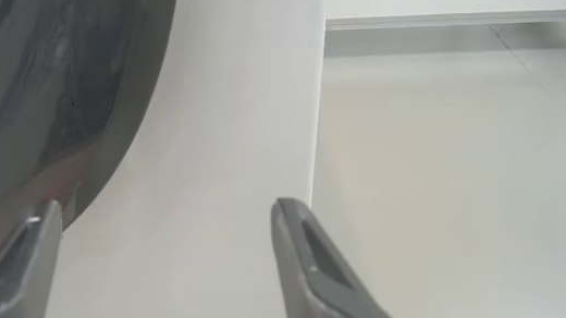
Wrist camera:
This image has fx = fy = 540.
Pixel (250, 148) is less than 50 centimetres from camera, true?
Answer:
yes
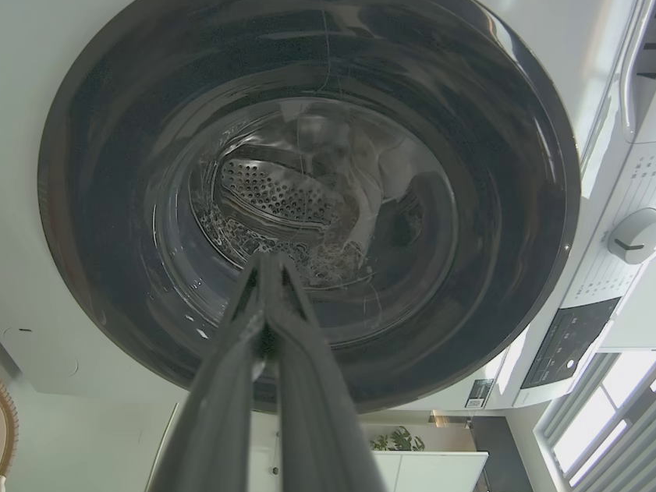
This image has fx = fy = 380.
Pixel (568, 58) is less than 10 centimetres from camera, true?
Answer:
no
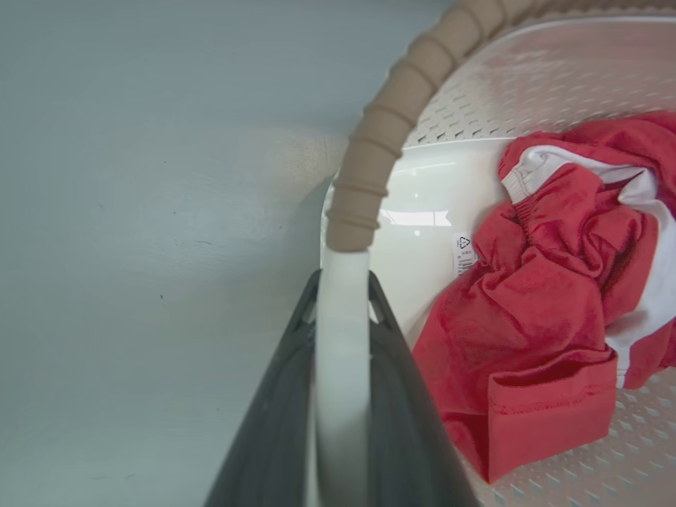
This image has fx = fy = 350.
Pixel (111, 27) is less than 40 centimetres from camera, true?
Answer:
yes
